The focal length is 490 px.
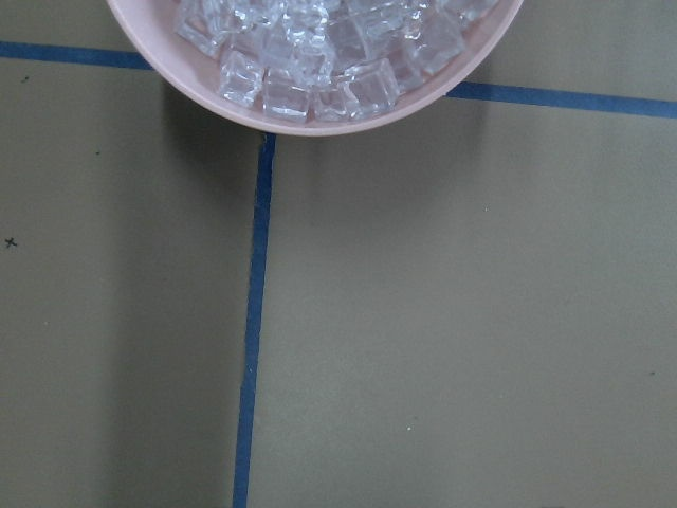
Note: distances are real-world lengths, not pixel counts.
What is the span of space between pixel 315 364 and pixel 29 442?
8.42 inches

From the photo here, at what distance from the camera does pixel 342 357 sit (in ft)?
1.12

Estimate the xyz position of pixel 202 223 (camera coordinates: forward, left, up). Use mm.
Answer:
(331, 93, 19)

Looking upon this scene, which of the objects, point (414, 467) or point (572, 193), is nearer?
point (572, 193)

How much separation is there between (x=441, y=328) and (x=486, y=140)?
5.13 inches

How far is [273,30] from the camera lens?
256 mm

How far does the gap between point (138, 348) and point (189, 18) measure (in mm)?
217

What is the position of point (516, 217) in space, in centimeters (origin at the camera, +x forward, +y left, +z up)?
(32.9, -11.9, 2.3)

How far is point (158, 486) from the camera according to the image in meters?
0.35

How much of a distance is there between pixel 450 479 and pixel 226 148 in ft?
0.92

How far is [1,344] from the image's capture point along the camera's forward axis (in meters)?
0.34

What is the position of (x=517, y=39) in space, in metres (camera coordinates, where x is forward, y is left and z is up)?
(0.316, -0.115, 0.137)

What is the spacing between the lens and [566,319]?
33.6cm

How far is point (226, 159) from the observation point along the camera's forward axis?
326mm

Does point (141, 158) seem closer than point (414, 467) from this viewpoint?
Yes

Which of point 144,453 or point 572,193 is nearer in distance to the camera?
point 572,193

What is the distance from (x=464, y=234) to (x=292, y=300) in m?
0.12

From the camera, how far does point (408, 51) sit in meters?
0.26

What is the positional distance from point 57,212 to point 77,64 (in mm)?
99

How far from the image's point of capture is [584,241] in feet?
1.08

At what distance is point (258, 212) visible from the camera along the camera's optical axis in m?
0.33
